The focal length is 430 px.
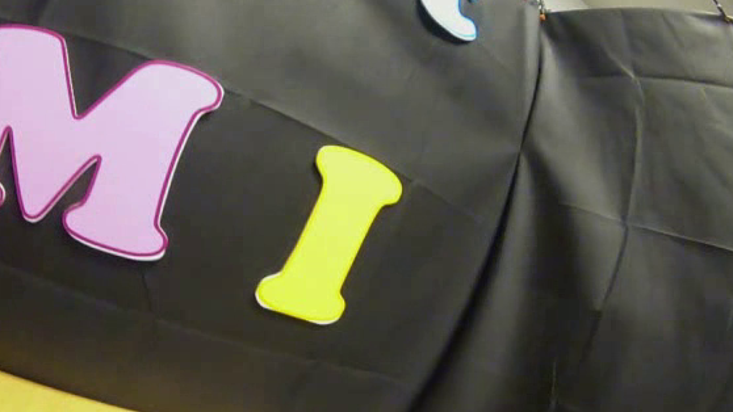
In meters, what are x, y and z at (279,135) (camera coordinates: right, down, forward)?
(-0.113, -0.109, 0.556)

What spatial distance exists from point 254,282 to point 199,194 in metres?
0.166

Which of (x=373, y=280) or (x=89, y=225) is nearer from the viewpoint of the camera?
(x=89, y=225)

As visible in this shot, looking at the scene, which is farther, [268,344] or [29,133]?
[268,344]

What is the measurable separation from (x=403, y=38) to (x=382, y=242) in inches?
14.91

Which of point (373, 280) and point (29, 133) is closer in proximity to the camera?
point (29, 133)

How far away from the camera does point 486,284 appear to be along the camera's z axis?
81.6 cm

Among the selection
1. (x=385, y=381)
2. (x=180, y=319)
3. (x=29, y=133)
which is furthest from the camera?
(x=385, y=381)

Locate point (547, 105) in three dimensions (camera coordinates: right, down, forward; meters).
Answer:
(0.414, -0.248, 0.844)

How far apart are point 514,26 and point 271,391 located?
96.0 cm

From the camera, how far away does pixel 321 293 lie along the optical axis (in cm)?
63.1

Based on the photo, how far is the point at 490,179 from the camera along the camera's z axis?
79.4 centimetres

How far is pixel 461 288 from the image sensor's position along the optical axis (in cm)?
80.0

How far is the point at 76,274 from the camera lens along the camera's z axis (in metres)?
0.427

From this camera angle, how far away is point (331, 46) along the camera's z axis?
0.585m

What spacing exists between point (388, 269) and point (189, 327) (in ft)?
1.099

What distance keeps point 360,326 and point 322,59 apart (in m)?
0.481

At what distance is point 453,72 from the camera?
718 millimetres

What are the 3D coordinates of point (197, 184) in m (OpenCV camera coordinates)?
(-0.212, -0.034, 0.504)

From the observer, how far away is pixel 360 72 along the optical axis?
0.615 m

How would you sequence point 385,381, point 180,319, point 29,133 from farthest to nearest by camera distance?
point 385,381 > point 180,319 > point 29,133

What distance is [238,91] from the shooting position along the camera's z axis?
1.692 feet

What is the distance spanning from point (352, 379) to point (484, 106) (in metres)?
0.616
